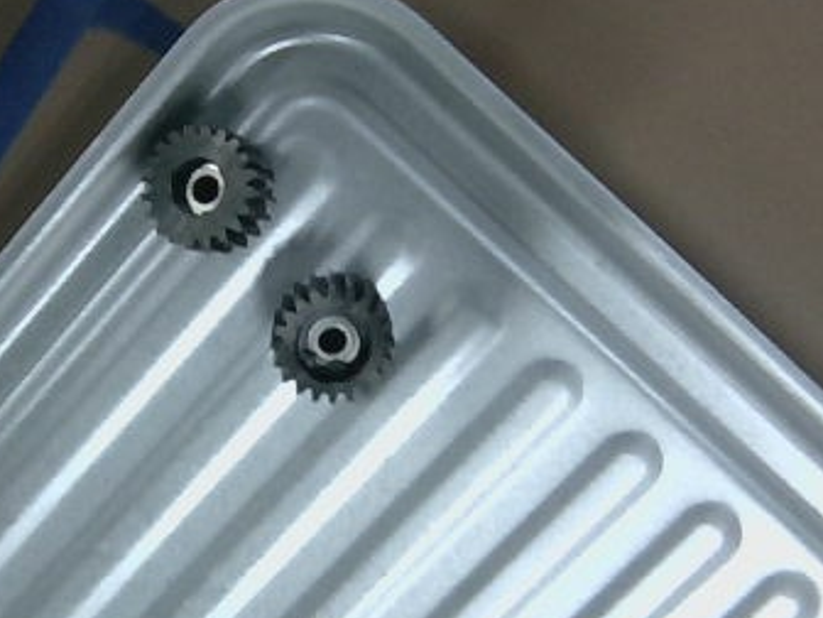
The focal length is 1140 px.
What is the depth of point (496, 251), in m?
0.20
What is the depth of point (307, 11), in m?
0.19
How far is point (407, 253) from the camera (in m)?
0.21
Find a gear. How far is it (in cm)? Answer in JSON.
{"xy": [331, 339], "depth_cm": 20.4}
